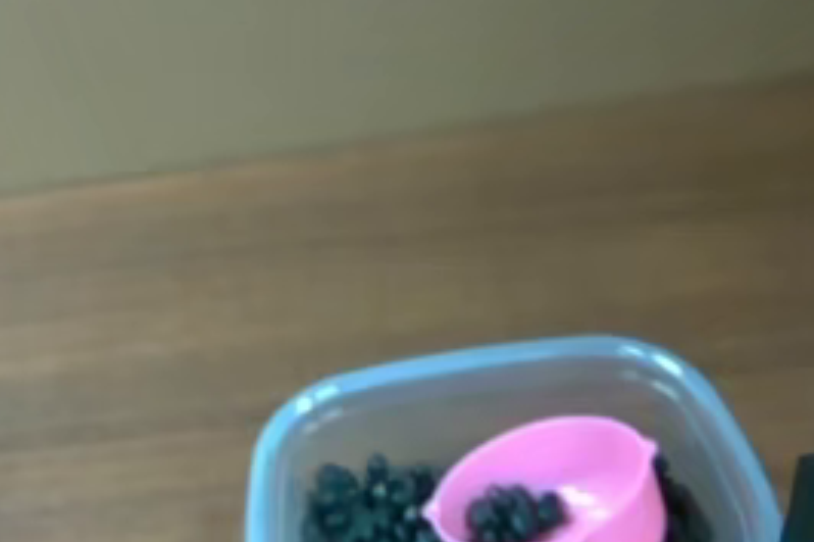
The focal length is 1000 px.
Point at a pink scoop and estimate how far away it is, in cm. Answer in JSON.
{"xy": [582, 457], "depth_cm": 34.9}
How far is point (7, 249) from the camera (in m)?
0.606
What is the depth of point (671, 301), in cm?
48.2
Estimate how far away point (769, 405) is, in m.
0.416
